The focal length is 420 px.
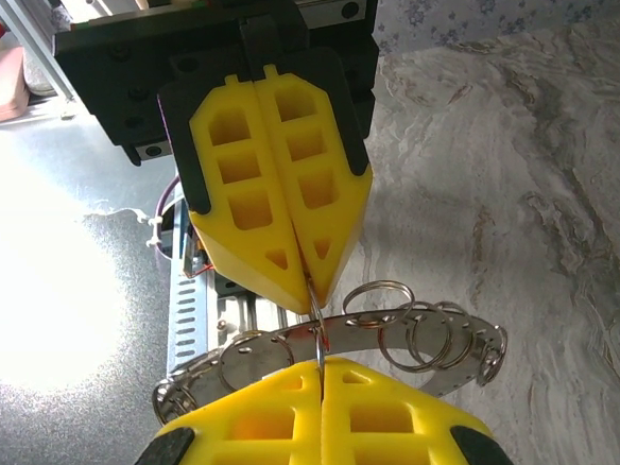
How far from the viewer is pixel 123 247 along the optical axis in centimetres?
47.3

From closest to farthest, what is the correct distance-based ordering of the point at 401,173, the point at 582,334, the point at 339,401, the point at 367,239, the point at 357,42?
the point at 339,401 → the point at 357,42 → the point at 582,334 → the point at 367,239 → the point at 401,173

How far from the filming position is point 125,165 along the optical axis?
1.793ft

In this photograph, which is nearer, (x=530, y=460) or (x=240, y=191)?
(x=240, y=191)

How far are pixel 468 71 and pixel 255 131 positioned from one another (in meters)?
0.568

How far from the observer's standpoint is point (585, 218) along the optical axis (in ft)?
1.415

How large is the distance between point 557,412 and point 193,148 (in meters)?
0.364

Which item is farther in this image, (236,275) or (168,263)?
(168,263)

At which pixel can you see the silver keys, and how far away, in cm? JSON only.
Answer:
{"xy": [261, 354], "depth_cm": 11.9}

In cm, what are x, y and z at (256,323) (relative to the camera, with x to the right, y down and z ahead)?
(-5.2, 8.8, 40.5)

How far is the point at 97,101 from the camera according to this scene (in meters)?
0.130

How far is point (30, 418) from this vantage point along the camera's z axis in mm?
379

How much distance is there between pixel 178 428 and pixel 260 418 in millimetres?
14

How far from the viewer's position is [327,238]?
112 mm

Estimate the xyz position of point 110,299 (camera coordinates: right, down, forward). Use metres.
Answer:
(-0.210, 0.071, 0.439)

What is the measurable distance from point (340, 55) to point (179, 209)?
388mm

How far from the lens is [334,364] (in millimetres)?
88

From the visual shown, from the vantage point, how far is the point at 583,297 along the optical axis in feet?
1.260
